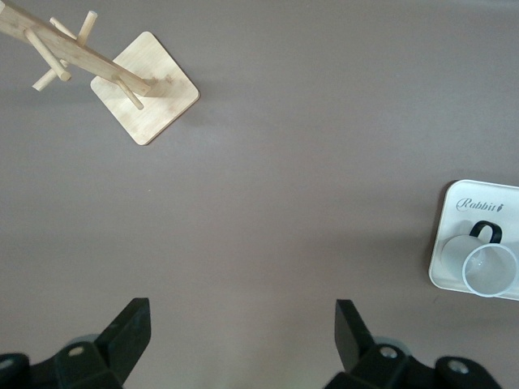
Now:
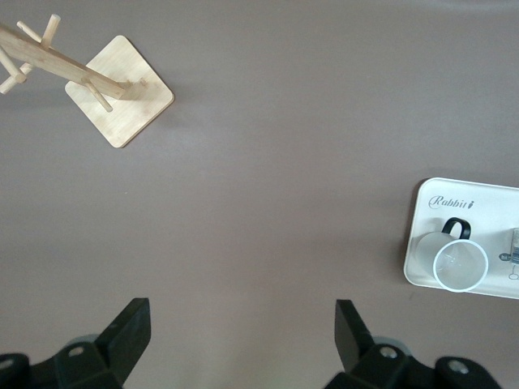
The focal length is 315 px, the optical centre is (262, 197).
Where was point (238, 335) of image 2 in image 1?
[258, 335]
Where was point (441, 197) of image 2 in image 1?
[469, 199]
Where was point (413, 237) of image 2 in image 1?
[439, 239]
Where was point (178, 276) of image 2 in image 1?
[200, 275]
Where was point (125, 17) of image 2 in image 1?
[151, 13]
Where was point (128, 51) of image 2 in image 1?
[154, 48]
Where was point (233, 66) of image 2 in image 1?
[259, 64]
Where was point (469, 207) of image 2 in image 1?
[499, 210]
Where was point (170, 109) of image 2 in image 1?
[195, 107]
